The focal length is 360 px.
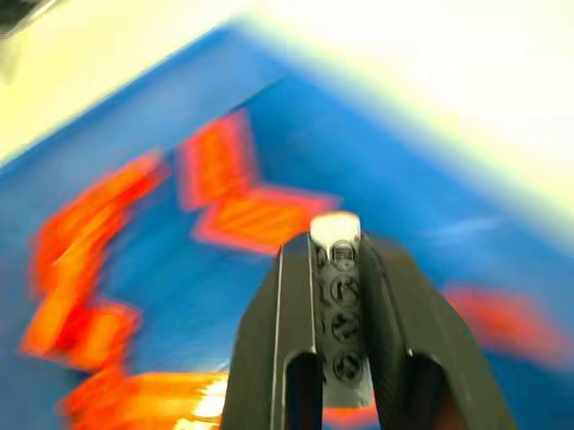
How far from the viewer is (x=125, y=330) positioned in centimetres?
19.4

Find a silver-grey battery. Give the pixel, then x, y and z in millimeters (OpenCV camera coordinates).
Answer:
(340, 309), at (13, 22, 80)

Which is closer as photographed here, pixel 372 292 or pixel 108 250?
pixel 372 292

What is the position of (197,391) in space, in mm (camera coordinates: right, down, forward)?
(-40, 84, 166)

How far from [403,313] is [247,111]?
0.717 feet

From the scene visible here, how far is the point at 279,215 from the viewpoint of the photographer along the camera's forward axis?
20.2cm

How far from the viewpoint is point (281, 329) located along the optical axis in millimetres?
61

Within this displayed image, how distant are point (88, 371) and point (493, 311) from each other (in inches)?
7.61

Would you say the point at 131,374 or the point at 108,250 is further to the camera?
the point at 108,250

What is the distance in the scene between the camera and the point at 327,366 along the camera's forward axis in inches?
3.01

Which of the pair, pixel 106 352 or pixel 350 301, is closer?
pixel 350 301

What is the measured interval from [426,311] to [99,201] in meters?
0.24

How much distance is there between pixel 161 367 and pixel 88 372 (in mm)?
39

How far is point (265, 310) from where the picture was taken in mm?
65

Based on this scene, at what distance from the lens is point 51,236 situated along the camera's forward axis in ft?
0.78

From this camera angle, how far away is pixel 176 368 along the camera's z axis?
0.576ft

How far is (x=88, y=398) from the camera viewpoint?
17.2 centimetres

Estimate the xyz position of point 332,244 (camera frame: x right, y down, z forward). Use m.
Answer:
(0.012, 0.007, 0.087)
